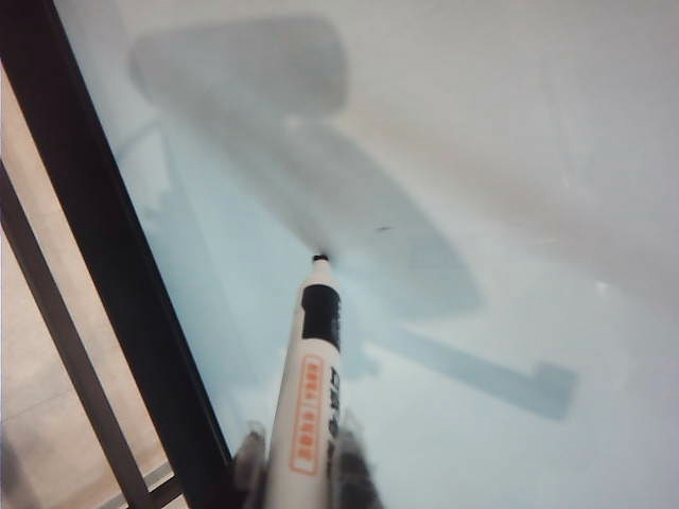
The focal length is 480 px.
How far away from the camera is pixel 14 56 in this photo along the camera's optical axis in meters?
0.280

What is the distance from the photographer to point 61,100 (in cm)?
29.5

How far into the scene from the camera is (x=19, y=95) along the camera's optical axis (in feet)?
0.919

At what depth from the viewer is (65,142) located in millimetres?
295

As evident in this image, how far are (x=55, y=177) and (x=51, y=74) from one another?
63mm

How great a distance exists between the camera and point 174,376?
0.318 metres

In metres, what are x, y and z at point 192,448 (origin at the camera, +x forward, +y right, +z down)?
(0.322, -0.102, 0.130)

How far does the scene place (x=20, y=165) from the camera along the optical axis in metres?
0.280

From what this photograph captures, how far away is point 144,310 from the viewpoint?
0.312 m

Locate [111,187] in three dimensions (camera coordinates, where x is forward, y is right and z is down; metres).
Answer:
(0.310, -0.149, -0.042)

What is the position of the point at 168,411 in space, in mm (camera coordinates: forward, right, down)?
(314, -115, 103)

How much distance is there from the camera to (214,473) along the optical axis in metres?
0.330

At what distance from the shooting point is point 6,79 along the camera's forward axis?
0.277 meters

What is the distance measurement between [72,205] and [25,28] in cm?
10.8
